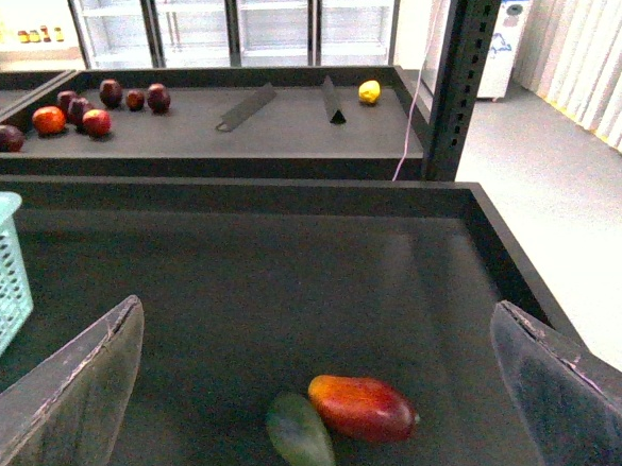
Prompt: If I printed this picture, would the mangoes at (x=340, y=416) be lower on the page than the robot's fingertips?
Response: yes

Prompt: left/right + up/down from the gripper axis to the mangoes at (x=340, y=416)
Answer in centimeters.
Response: right 5.7 cm, down 35.5 cm

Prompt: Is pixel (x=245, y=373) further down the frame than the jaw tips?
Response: yes

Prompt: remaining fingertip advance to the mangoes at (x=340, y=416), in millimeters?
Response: 220 mm

